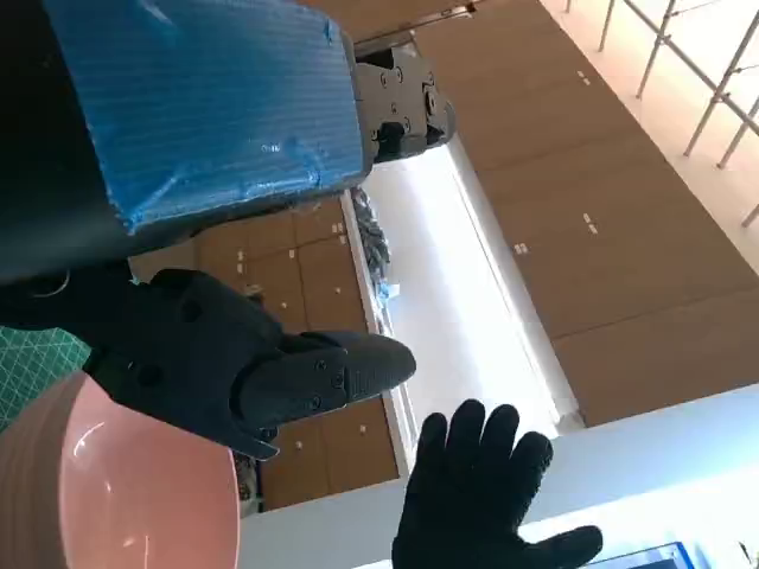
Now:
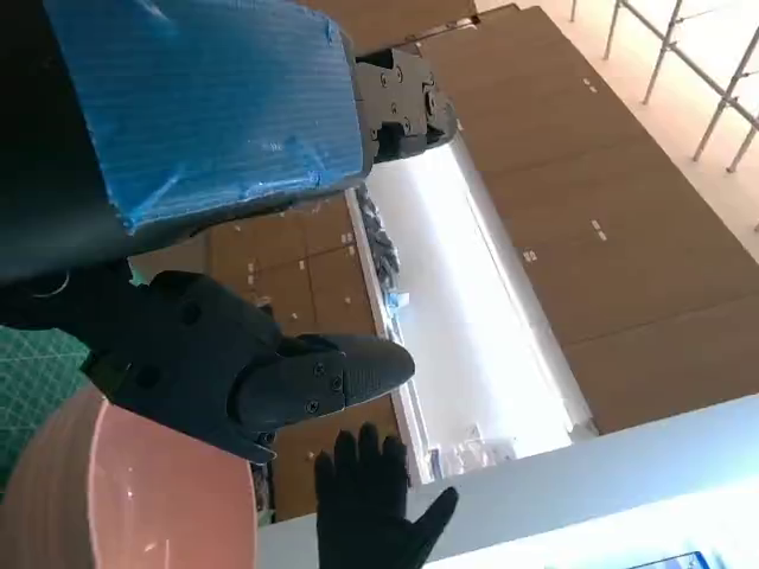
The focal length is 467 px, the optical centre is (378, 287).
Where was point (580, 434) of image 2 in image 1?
[567, 426]
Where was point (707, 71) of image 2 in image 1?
[700, 66]
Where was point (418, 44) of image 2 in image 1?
[412, 32]
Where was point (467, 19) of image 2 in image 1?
[463, 7]
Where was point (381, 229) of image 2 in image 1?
[372, 219]
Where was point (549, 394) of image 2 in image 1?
[538, 386]
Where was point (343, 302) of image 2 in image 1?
[333, 293]
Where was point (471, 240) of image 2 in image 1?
[463, 231]
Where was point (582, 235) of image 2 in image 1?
[574, 229]
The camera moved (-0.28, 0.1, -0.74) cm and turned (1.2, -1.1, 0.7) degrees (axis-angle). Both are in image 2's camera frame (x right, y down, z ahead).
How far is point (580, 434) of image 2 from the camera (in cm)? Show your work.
Match in image 1: (567, 426)
Lens distortion: small
Without the rotation = (567, 426) rotated by (-1.2, 1.1, -0.7) degrees = (581, 435)
Parallax in x = 581 − 580 = 1 px, too small to triangulate
Depth by eye ≈ 174.4 cm
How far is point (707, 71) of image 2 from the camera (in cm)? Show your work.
Match in image 1: (700, 66)
Lens distortion: small
Without the rotation = (700, 66) rotated by (-1.2, 1.1, -0.7) degrees = (707, 71)
Parallax in x = 707 − 707 = 0 px, too small to triangulate
Depth by eye ≈ 282.0 cm
